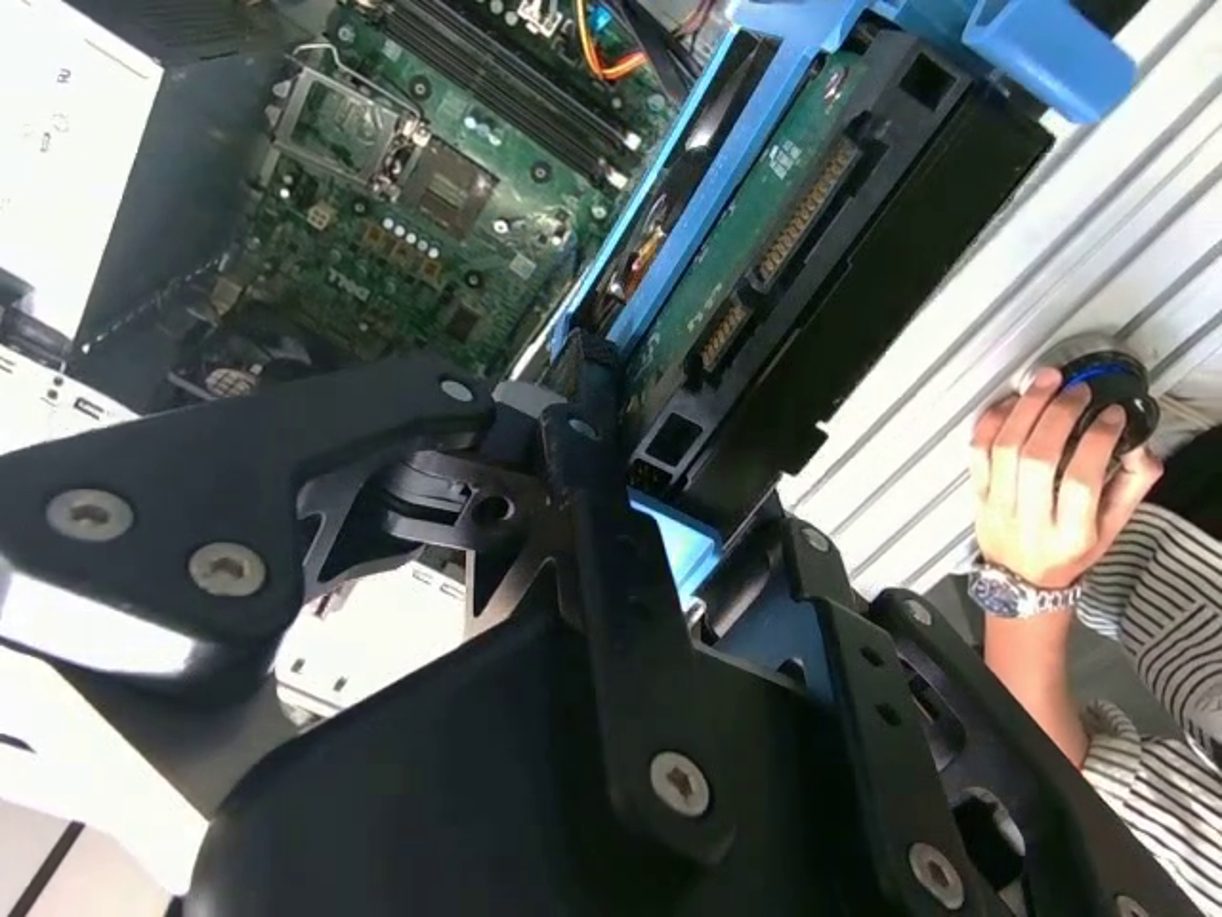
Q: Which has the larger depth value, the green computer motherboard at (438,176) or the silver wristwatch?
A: The silver wristwatch.
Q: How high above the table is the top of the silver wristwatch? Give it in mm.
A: Approx. 46 millimetres.
